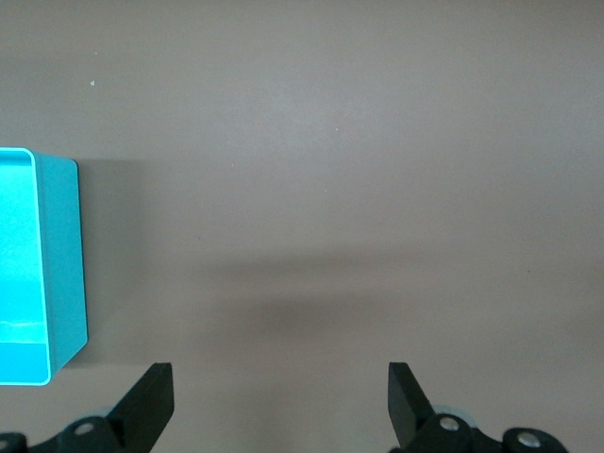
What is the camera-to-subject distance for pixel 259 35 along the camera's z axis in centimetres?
52.6

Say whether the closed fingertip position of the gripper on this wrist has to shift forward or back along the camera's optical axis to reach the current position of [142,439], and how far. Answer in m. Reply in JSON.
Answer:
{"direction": "back", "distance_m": 0.042}

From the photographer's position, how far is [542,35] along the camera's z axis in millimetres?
524

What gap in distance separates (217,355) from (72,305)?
0.765 feet

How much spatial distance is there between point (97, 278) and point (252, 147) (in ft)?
1.07

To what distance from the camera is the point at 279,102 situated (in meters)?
0.54

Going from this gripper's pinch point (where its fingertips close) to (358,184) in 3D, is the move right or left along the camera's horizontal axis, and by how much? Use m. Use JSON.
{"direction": "right", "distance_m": 0.091}

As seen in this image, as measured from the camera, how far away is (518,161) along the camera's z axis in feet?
1.81

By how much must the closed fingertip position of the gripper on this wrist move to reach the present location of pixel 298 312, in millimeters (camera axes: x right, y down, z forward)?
(0, 70, 426)

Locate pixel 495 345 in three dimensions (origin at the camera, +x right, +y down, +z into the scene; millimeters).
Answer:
(314, 190, 597)

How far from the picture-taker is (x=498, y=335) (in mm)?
594

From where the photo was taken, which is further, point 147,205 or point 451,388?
point 451,388

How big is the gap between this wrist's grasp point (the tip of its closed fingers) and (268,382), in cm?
48.7

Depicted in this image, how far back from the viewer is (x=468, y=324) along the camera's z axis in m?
0.59

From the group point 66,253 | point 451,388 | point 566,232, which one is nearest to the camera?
point 66,253

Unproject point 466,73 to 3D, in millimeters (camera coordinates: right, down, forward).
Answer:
(237, -231, 532)

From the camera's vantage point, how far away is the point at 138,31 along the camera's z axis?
20.72 inches

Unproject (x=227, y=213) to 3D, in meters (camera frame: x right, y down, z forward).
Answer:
(-0.119, -0.026, 0.566)

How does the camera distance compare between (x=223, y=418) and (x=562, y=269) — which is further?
(x=223, y=418)

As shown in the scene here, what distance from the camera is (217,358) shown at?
603mm

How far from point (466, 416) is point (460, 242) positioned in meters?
0.30

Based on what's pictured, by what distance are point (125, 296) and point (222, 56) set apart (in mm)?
403

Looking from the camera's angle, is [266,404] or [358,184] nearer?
[358,184]

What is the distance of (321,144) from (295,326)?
0.29m

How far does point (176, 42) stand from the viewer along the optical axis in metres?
0.53

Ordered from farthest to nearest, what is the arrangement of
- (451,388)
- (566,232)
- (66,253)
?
(451,388), (566,232), (66,253)

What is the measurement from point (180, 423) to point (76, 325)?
9.40 inches
